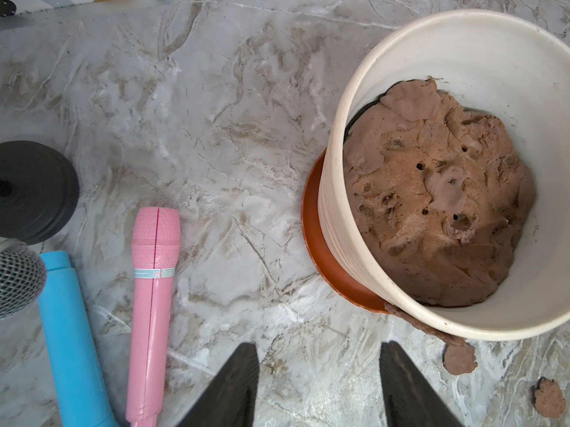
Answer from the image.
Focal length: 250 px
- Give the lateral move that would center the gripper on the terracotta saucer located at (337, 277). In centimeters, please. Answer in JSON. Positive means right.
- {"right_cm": 2}
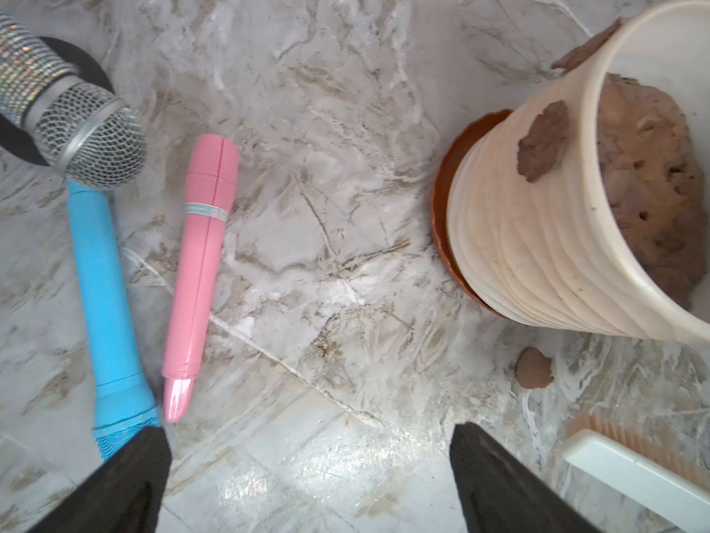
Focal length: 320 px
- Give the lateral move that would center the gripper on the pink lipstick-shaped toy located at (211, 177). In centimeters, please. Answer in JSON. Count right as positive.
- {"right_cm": -9}
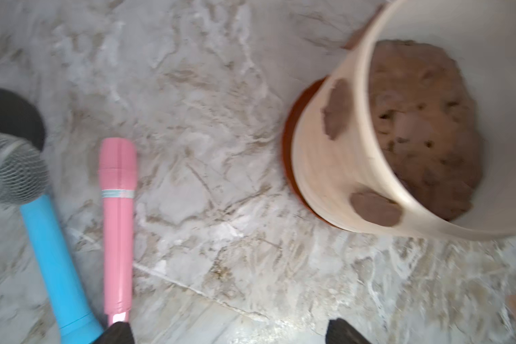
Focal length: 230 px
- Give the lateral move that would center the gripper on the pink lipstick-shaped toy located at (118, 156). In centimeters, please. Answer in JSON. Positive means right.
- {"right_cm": -14}
